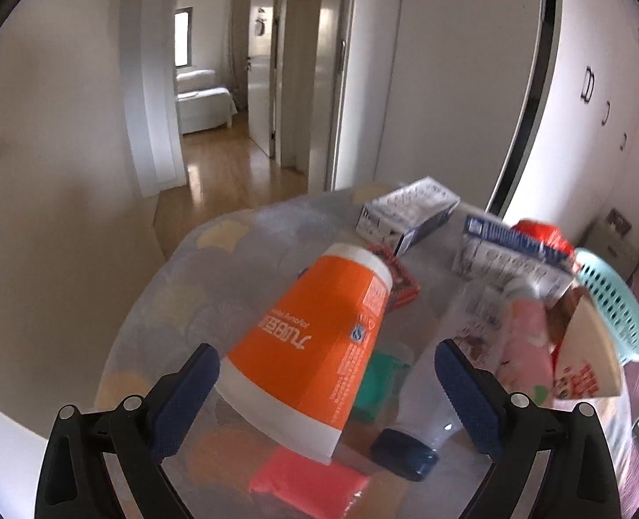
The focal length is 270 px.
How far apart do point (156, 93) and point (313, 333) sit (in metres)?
2.098

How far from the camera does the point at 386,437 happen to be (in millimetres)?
123

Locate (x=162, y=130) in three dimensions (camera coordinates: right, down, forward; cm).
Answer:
(-116.4, -96.3, 160.1)

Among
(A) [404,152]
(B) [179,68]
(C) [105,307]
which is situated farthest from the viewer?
(B) [179,68]

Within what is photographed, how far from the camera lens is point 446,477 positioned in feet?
0.405

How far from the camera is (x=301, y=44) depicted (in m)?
1.461

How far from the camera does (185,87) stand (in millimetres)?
3184

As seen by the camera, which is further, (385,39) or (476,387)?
(385,39)

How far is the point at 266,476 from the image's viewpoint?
0.114 meters

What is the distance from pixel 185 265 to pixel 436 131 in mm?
795

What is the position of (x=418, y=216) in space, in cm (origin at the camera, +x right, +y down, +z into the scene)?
(10.2, -4.5, 26.6)

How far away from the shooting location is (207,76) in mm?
3253

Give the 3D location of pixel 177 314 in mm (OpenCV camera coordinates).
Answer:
(-120, 45, 203)

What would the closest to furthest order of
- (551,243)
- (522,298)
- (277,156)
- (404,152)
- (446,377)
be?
(446,377) < (522,298) < (551,243) < (404,152) < (277,156)

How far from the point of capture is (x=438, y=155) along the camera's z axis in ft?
2.443

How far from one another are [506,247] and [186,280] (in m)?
0.301

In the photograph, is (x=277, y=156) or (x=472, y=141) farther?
(x=277, y=156)

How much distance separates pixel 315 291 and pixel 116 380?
17.5 cm

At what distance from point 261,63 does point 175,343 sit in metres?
2.587

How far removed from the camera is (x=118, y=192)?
660 mm

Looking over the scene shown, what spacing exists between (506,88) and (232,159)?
2.337 meters

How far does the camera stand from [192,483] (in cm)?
11.3

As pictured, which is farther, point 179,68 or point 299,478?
point 179,68
